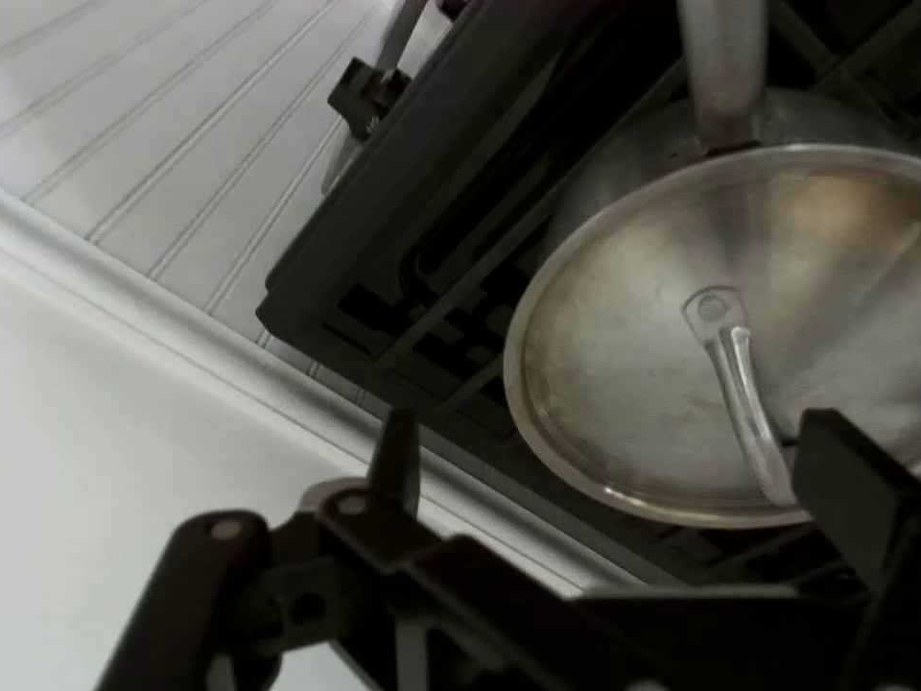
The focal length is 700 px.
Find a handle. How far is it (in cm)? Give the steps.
Position in the image: (725, 30)
Edge pixels: (689, 76), (765, 76)
Span in pixels = 765 - 689 = 76 px
Real span ~ 2.1 cm
Depth = focal length * real span / span in pixels = 700 * 2.1 / 76 = 19.3 cm
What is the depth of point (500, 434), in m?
0.45
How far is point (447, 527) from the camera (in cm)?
52.4
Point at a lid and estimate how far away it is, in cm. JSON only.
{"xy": [879, 267], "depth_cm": 22.9}
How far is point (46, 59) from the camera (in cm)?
54.6
